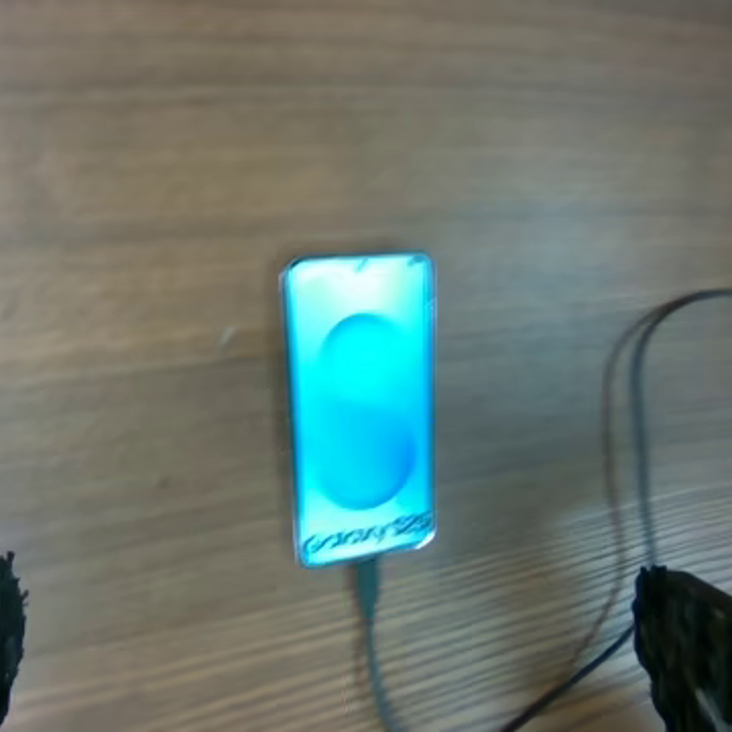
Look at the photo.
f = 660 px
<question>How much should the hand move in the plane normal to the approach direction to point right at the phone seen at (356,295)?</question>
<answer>0.6 centimetres right; 2.9 centimetres down</answer>
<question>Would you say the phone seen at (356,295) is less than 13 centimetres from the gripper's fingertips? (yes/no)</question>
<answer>no</answer>
